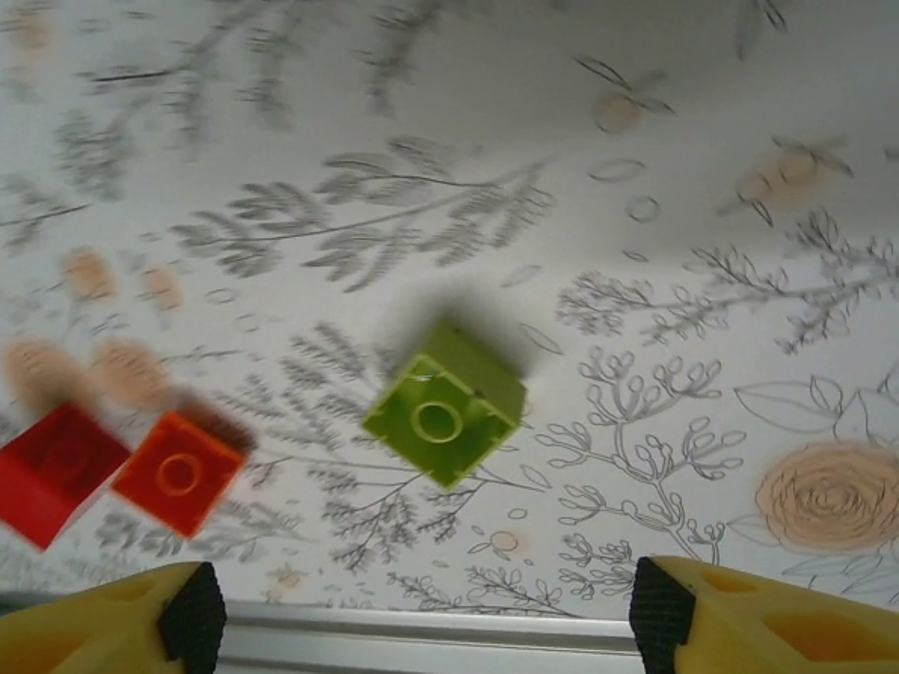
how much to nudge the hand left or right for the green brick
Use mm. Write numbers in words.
right: seven millimetres
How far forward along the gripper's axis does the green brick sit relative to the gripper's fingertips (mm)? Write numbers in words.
sixty-three millimetres
